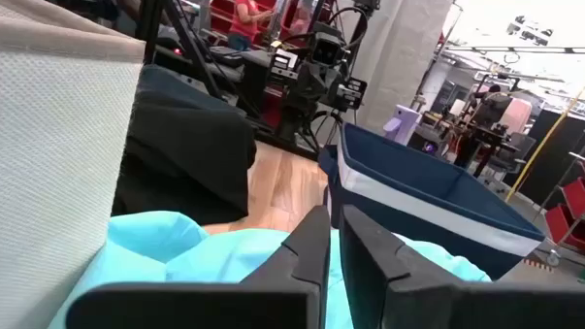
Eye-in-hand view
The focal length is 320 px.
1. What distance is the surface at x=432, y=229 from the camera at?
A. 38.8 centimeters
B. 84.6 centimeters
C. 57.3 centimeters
A
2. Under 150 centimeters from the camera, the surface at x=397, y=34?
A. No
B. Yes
A
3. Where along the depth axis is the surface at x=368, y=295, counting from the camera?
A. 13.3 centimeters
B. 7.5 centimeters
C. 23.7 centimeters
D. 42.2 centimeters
B
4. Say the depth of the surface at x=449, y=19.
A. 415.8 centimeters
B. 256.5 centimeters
B
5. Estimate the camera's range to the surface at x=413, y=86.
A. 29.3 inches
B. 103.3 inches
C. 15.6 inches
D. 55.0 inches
B
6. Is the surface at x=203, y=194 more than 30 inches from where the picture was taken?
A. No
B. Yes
A
